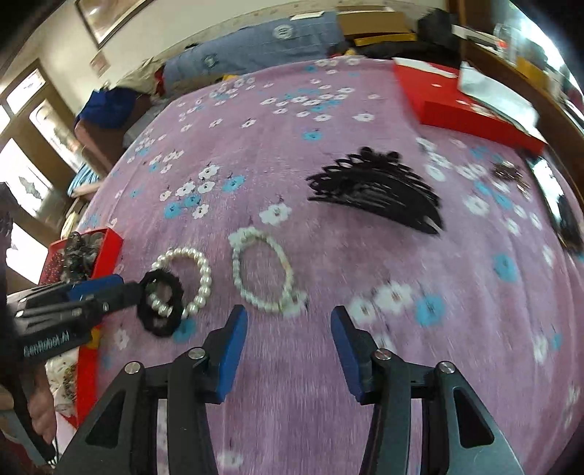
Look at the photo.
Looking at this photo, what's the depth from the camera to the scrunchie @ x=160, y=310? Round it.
Approx. 0.16m.
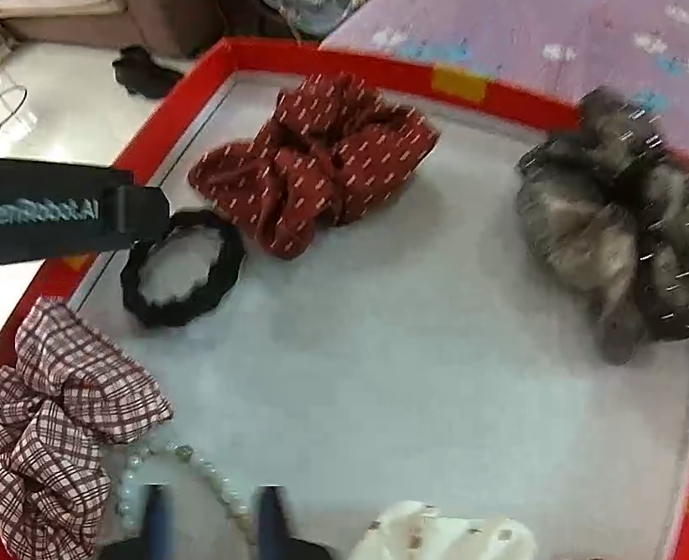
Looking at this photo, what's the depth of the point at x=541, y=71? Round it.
Approx. 0.28m.
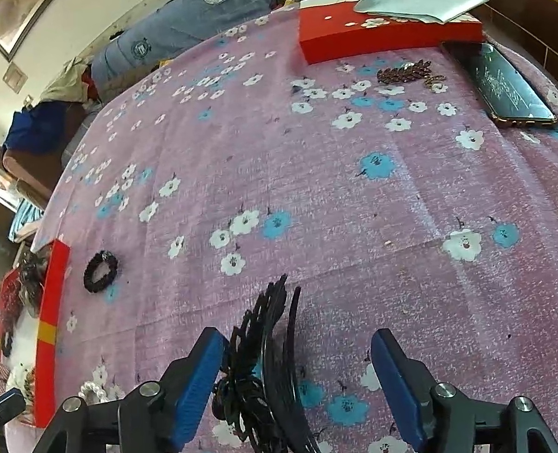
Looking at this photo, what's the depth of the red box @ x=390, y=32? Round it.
Approx. 0.26m.
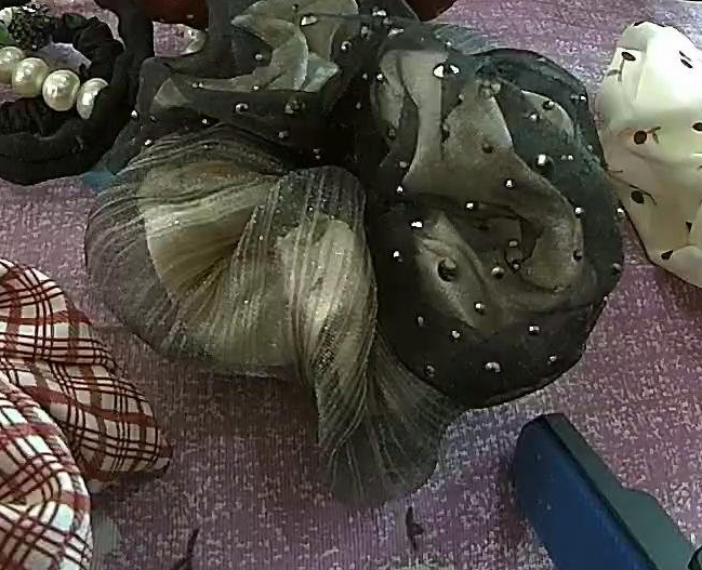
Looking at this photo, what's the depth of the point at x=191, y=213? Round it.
Approx. 0.10m.
